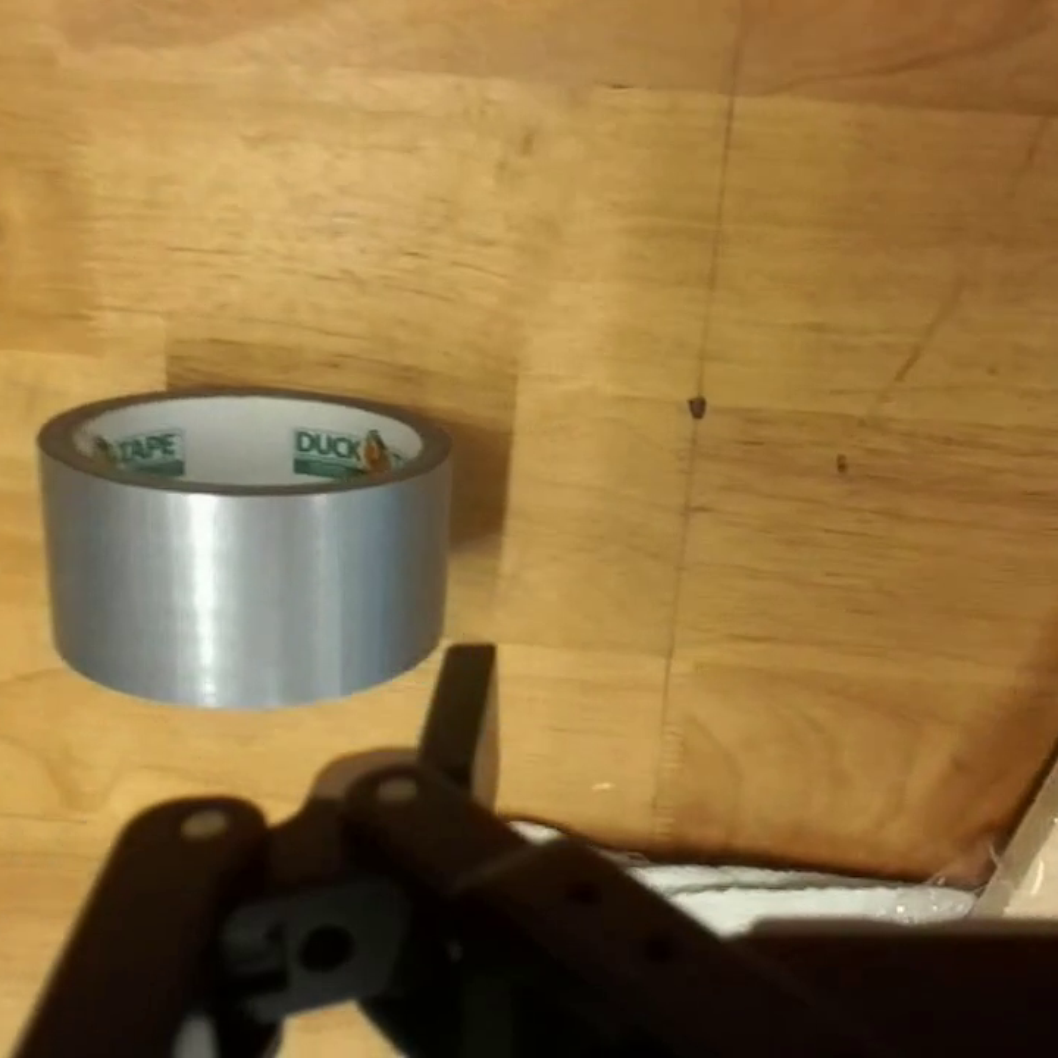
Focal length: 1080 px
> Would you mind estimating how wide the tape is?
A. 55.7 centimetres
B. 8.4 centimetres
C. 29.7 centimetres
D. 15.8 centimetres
B.
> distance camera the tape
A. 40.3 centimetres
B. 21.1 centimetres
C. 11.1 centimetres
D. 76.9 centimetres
B.
